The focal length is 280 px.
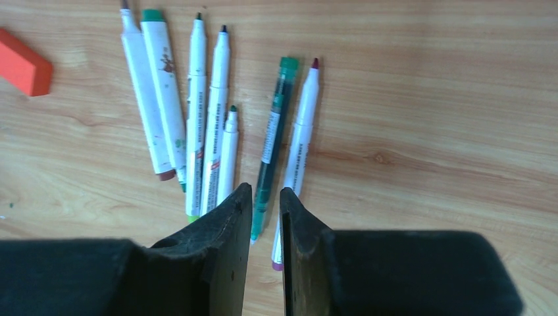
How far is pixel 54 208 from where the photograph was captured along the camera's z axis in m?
0.25

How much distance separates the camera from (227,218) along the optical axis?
0.316 ft

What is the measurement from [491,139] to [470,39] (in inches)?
1.90

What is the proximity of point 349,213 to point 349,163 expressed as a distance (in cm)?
3.2

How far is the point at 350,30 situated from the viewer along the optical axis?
0.453ft

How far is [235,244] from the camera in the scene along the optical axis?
0.10m

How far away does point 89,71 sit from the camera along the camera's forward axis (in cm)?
19.0

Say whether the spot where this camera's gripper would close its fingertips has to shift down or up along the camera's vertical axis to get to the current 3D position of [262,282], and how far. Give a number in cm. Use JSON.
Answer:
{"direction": "down", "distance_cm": 7.4}

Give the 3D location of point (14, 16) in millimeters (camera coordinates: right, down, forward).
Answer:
(-180, -96, 193)

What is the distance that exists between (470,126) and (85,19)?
0.762 feet

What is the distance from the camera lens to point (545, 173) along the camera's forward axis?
0.13 meters

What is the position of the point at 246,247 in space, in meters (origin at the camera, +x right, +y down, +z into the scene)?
(-0.014, 0.042, 0.132)

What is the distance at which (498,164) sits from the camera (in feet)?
0.45

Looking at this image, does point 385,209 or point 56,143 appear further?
point 56,143

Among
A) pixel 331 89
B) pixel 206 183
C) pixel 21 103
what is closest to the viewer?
pixel 331 89

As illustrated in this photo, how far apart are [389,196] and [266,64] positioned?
100mm

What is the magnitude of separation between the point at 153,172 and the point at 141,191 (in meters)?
0.02

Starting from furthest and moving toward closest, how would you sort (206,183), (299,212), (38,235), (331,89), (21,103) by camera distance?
(38,235), (21,103), (206,183), (331,89), (299,212)

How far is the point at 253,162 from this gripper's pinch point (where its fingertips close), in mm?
32

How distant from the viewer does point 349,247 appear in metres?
0.03

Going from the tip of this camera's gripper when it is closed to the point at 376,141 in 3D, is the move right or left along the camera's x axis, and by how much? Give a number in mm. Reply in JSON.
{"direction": "right", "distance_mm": 60}

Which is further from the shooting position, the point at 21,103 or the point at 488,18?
the point at 21,103

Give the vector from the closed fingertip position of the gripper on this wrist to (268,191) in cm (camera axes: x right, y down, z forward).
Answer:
(0.1, 0.3, 2.3)

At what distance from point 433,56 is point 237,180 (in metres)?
0.13

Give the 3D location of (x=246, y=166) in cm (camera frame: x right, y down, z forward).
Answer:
(-1.9, 0.7, 17.9)

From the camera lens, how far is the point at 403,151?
0.15 m

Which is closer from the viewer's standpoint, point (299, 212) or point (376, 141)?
point (299, 212)
